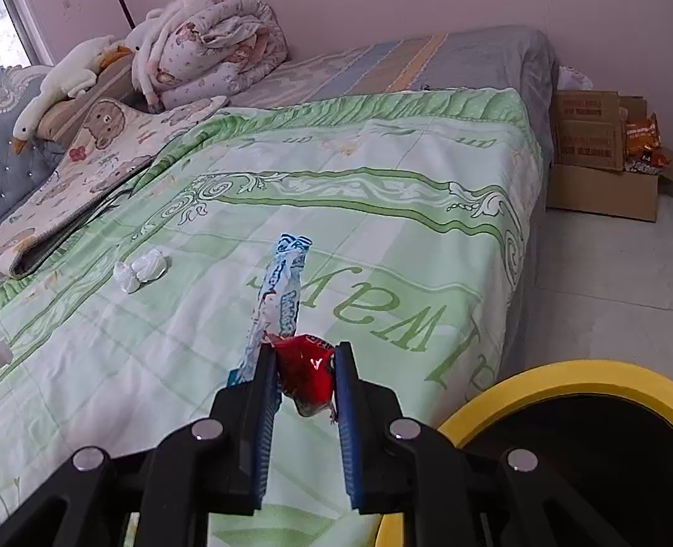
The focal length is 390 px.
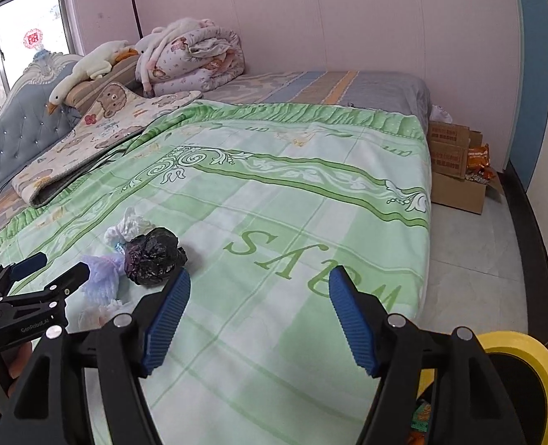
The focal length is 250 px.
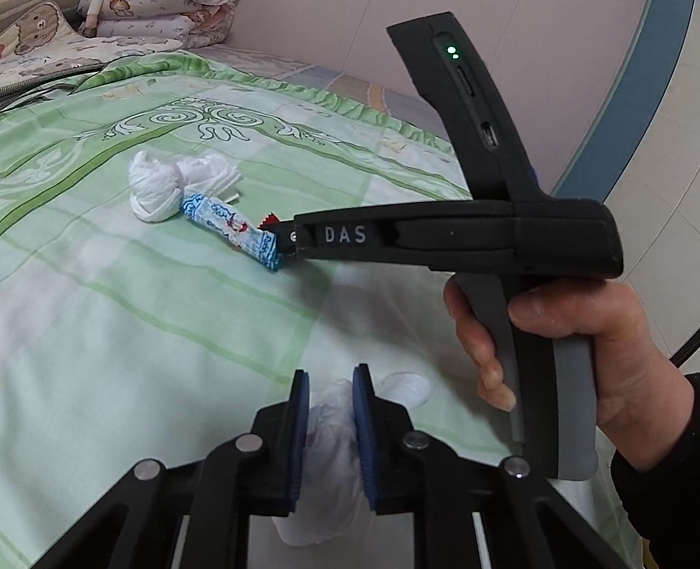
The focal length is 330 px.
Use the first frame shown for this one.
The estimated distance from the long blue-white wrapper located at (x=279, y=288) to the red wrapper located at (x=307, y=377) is 0.044 m.
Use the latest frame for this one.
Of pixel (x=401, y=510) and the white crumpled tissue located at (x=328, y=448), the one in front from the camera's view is pixel (x=401, y=510).
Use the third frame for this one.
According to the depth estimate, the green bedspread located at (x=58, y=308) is 0.118 m from the camera.
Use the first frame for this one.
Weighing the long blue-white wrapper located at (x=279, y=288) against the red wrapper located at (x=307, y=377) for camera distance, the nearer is the red wrapper.
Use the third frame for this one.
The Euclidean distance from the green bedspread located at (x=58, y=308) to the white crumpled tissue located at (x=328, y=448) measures 0.146 m.
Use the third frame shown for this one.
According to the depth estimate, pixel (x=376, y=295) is 0.212 m from the camera.
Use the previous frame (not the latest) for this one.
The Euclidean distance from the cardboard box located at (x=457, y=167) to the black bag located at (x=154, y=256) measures 1.305 m.
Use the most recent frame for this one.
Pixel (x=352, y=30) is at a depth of 1.189 m.
